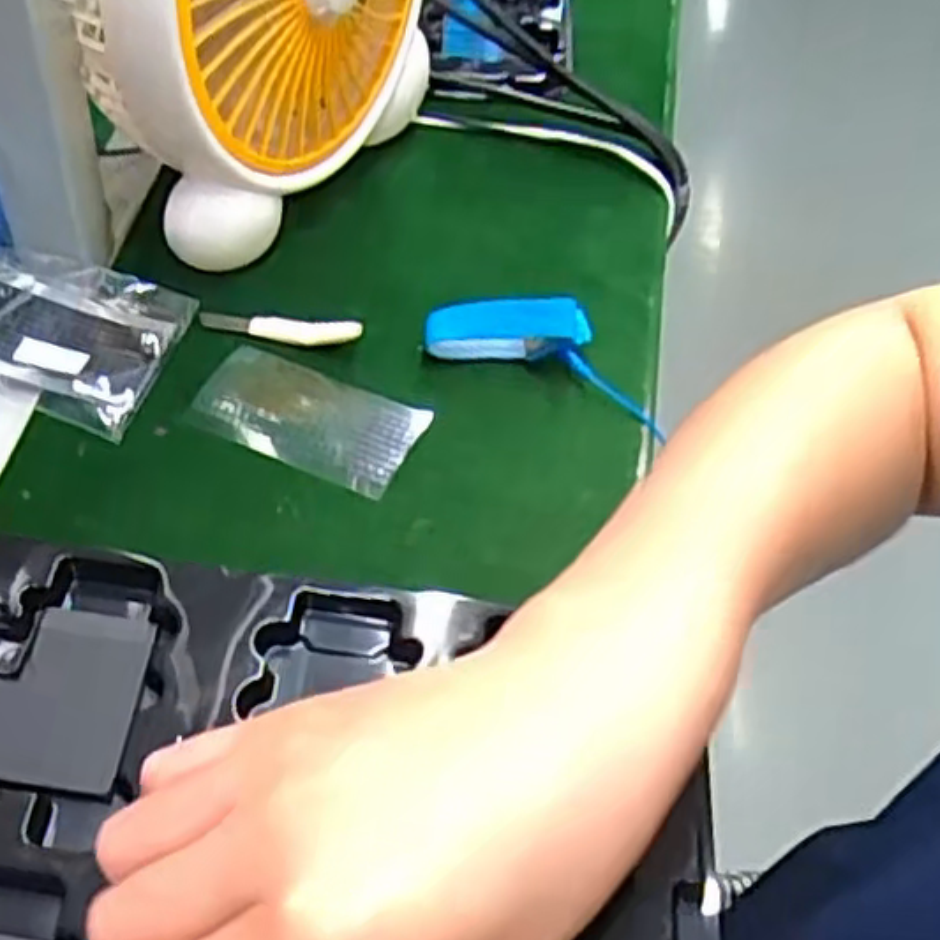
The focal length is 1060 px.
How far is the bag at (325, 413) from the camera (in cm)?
52.8
